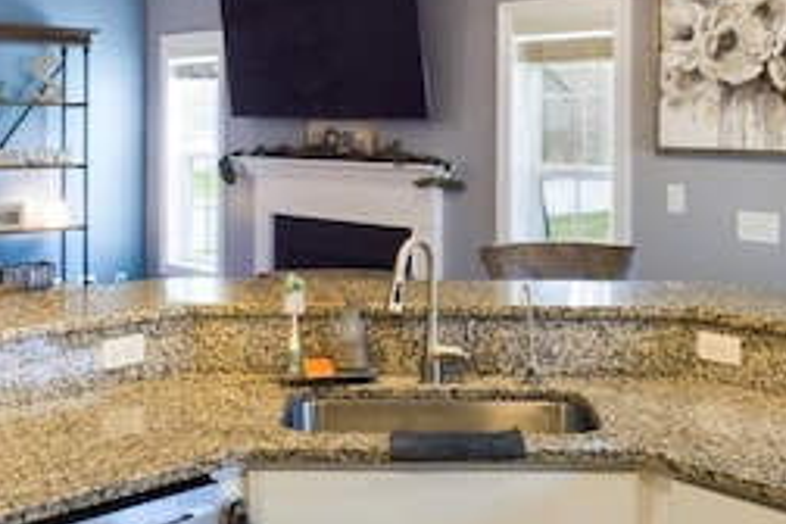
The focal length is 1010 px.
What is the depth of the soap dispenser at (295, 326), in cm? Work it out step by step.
Opposite edges: (294, 273), (293, 379)
Physical span ≈ 26.4 cm
Apparent span = √((294 − 293)² + (379 − 273)²) = 106 px
Distance from the camera = focal length × physical span ÷ apparent span = 1010 × 26.4 ÷ 106 = 251.5 cm
